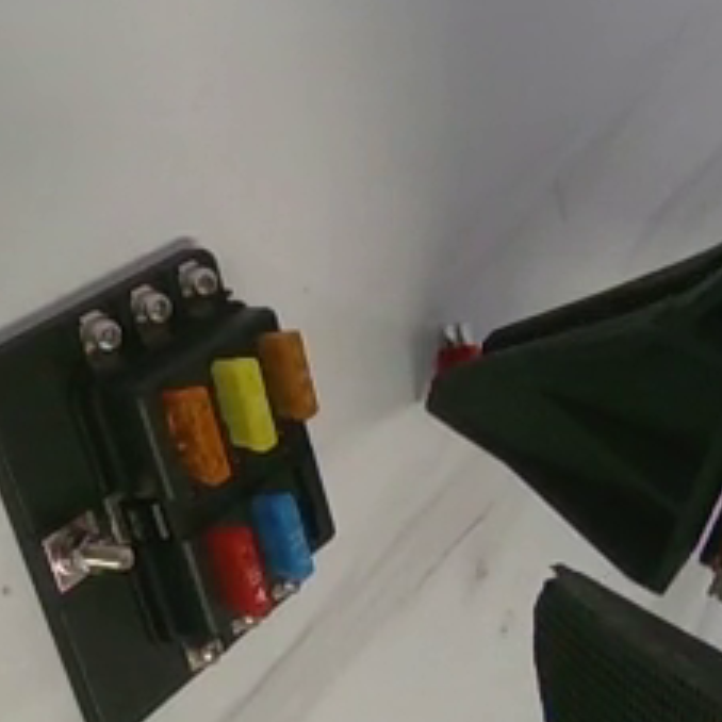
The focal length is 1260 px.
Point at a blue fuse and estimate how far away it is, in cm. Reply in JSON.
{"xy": [276, 519], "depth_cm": 25.3}
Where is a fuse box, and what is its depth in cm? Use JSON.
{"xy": [142, 413], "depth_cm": 23.7}
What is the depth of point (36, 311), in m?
0.243
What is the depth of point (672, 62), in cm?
44.4
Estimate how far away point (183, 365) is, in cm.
24.4
